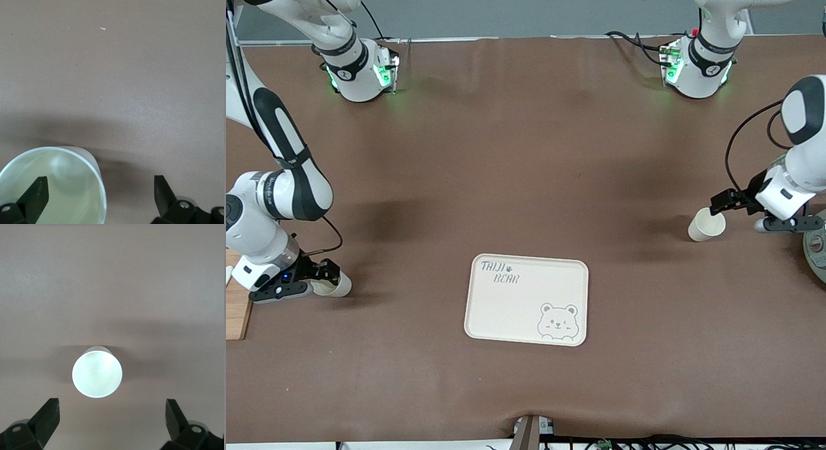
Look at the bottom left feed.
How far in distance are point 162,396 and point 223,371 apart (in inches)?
5.88

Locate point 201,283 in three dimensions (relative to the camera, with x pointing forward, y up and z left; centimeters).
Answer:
(34.9, 11.0, -17.8)

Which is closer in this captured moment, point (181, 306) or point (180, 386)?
point (181, 306)

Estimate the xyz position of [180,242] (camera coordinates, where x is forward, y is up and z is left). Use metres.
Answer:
(0.332, 0.181, -0.129)

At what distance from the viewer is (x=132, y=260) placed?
1.087ft

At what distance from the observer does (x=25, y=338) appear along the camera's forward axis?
0.341 m

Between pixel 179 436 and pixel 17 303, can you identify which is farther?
pixel 17 303

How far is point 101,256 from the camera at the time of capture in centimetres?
32.6

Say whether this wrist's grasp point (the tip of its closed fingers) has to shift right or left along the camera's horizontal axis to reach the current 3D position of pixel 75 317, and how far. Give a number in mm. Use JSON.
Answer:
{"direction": "left", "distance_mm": 68}

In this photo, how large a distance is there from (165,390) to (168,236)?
308 mm

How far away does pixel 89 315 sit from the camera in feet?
1.125

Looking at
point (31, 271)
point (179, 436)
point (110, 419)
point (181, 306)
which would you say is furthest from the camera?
point (110, 419)

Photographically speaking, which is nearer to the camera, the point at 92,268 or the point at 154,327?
the point at 92,268

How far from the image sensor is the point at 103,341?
0.354 metres

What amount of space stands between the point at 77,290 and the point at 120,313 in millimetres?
89

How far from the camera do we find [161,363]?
372 mm

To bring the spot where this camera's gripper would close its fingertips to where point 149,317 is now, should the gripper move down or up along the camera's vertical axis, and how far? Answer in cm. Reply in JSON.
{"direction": "up", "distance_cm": 10.4}

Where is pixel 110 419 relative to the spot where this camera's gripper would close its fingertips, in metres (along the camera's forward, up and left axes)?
(0.221, -0.110, 0.003)

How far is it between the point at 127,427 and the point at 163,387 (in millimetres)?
120

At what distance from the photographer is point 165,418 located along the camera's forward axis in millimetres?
146

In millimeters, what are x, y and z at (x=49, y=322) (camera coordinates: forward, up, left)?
(339, 29, 114)

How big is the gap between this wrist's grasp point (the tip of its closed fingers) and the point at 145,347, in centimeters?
21.5

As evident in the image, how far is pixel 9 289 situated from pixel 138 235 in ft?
0.808

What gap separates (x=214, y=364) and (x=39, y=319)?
37.1cm

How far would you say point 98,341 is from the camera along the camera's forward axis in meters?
0.353

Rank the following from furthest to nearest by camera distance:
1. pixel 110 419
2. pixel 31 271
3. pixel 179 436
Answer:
1. pixel 110 419
2. pixel 31 271
3. pixel 179 436

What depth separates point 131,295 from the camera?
1.124ft
